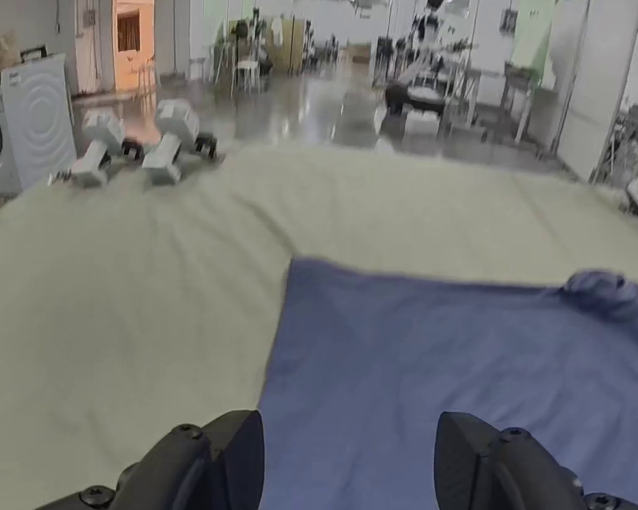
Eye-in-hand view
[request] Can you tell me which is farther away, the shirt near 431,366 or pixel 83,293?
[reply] Pixel 83,293 sits farther back.
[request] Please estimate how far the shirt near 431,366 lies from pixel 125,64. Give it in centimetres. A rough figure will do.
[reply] I get 780 centimetres.
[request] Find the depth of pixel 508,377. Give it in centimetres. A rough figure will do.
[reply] It's about 34 centimetres away.
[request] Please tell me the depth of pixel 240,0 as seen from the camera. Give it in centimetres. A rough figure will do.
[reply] Estimated at 560 centimetres.
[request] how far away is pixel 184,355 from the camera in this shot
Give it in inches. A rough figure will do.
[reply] Roughly 14 inches from the viewpoint.
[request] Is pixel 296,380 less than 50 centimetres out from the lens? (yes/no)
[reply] yes
